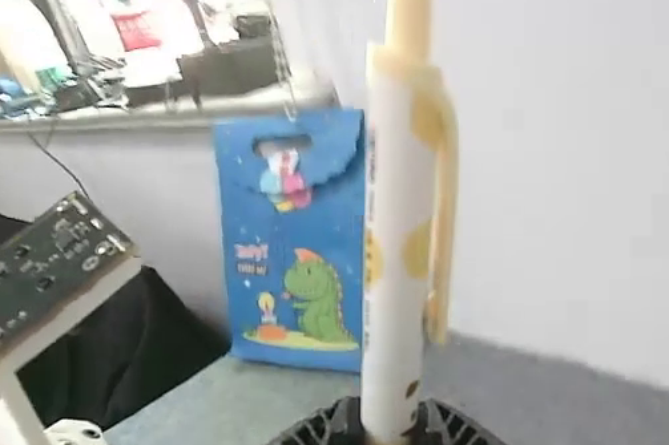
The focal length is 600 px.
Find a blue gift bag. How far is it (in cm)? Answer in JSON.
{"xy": [291, 247], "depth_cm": 69.5}
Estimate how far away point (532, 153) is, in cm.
54.7
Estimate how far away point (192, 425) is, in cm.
63.0
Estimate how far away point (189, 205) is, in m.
0.962
